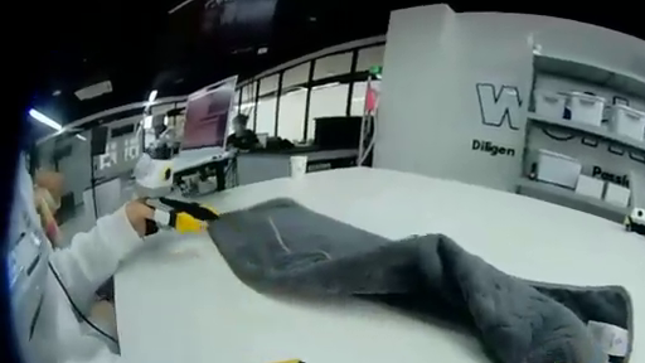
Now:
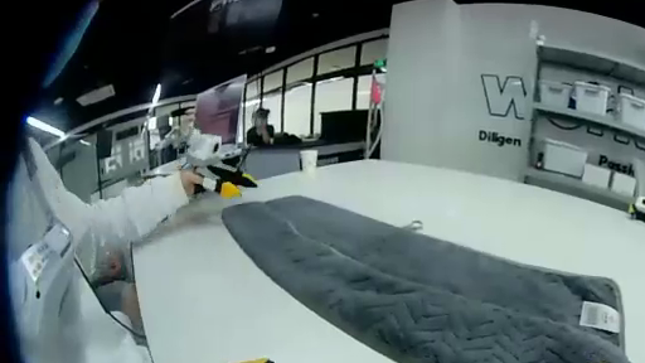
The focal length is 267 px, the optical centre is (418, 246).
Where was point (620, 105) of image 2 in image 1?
[615, 115]
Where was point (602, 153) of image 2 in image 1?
[596, 163]
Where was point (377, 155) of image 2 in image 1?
[369, 162]
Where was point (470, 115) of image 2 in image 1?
[464, 124]
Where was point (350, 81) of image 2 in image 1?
[345, 87]
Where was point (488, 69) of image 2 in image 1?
[483, 79]
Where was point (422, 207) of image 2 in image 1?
[413, 217]
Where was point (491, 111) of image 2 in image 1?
[485, 120]
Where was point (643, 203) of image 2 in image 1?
[638, 215]
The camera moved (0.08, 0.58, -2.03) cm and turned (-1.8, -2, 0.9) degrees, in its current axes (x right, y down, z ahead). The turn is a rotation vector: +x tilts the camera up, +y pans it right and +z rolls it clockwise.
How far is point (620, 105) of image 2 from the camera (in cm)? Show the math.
Same point in image 1: (615, 115)
Lens distortion: too large to triangulate
Depth by eye ≈ 138.5 cm
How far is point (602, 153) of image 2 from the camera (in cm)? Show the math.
Same point in image 1: (596, 163)
Lens distortion: too large to triangulate
Depth by eye ≈ 203.8 cm
